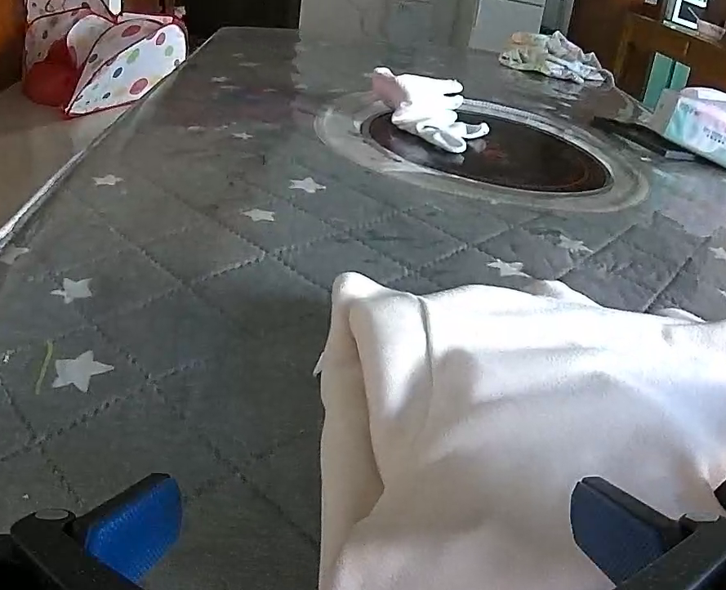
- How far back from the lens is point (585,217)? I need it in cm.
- 42.5 cm.
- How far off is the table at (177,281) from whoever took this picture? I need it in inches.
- 11.5 in.
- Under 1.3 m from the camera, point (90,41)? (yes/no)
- No.
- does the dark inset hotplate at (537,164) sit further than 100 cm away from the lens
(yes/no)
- No.
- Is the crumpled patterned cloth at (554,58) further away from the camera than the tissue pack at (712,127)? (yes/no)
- Yes.
